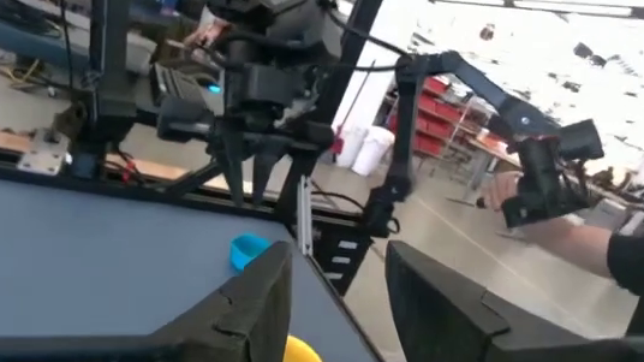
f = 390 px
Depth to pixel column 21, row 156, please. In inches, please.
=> approximately 22.9 in
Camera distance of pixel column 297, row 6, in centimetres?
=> approximately 40.6 cm
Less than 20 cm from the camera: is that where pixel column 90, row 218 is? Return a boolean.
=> false
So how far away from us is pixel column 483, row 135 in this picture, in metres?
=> approximately 4.832 m
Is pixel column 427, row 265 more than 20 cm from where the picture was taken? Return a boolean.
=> false
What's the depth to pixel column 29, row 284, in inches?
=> approximately 15.2 in
